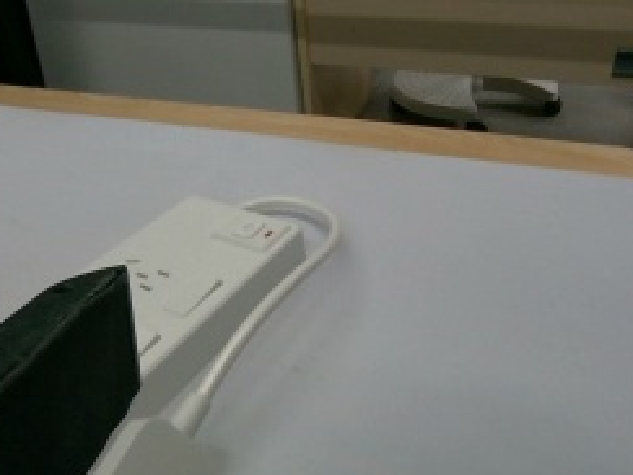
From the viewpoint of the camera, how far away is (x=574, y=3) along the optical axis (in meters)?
1.272

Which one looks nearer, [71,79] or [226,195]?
[226,195]

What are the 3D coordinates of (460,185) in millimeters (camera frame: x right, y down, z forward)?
(103, -37, 398)

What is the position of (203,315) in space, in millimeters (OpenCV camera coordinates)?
(-53, 37, 268)

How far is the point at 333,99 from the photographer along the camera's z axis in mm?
1811

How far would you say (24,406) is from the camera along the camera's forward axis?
0.217ft

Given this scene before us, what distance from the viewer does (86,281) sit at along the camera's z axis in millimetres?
87

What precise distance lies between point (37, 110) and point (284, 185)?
318 mm

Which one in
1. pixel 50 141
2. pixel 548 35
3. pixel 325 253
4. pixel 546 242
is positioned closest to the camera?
pixel 325 253

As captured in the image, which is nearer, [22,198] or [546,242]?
[546,242]

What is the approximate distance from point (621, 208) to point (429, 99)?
160.0cm

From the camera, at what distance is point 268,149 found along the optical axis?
1.542 ft

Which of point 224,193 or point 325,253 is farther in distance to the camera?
point 224,193

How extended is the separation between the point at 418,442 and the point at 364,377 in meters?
0.041

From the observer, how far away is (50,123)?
0.547m

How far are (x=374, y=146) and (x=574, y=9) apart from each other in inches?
41.24

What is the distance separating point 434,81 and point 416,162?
1675 millimetres

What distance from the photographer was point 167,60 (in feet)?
5.629

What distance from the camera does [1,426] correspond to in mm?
62

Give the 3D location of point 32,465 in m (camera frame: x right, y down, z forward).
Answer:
(-0.034, 0.027, 0.067)

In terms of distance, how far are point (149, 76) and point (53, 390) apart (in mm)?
1842

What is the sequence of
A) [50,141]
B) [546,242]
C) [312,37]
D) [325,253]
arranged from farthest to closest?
[312,37] > [50,141] > [546,242] > [325,253]

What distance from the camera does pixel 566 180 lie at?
0.394 metres
